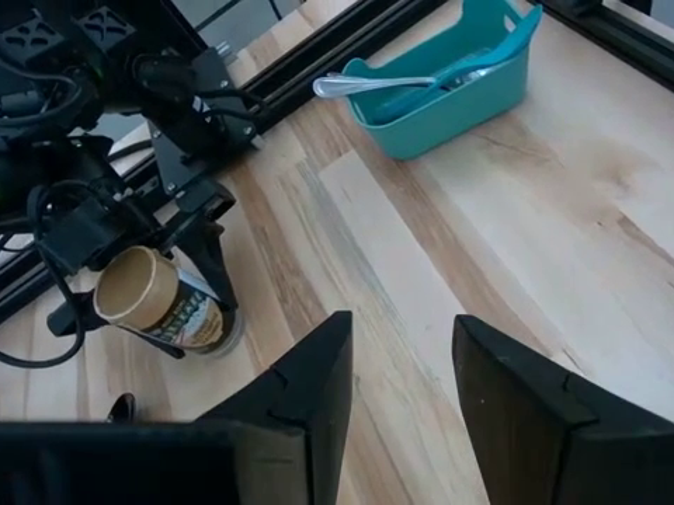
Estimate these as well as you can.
the teal bin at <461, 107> separation from fingertips: 12.2 inches
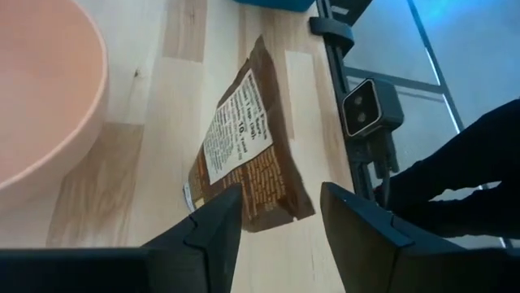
the bowl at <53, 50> separation from fingertips: 7.2 inches
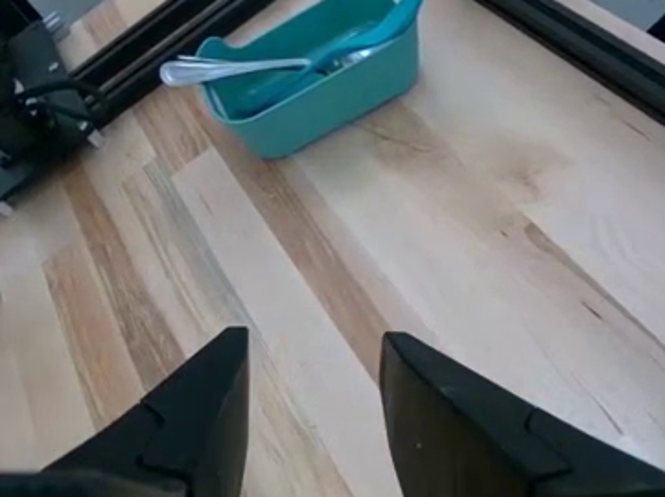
the teal spoon separation from fingertips: 13.0 inches
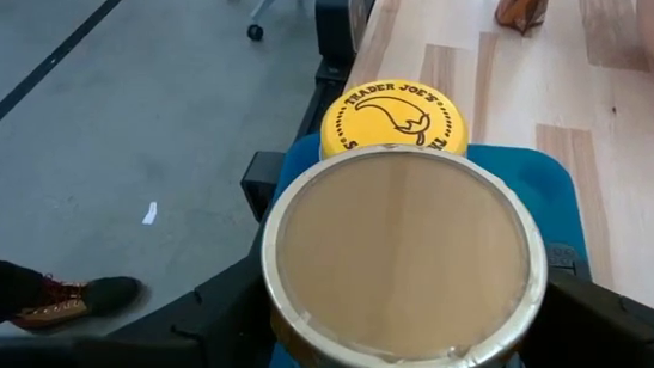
the round tan-lidded tub at <403, 255> separation from fingertips: 1.1 inches
